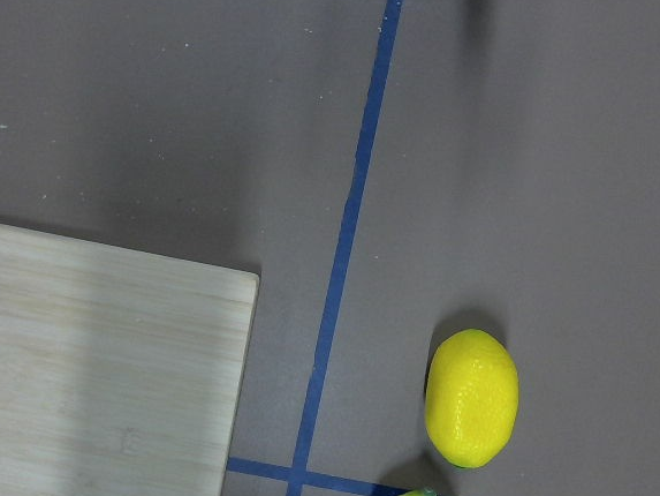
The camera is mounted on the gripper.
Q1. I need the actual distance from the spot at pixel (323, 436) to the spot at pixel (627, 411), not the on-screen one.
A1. Estimated: 8.2 inches.

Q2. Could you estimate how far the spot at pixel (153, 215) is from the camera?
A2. I'd say 13.8 inches.

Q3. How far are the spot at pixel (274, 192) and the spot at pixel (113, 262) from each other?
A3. Approximately 4.4 inches.

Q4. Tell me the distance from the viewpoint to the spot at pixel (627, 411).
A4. Estimated at 14.4 inches.

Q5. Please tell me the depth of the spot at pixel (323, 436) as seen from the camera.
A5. The spot at pixel (323, 436) sits about 14.5 inches away.

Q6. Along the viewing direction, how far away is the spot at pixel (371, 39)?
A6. 13.3 inches.

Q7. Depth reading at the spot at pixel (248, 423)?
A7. Estimated at 14.4 inches.

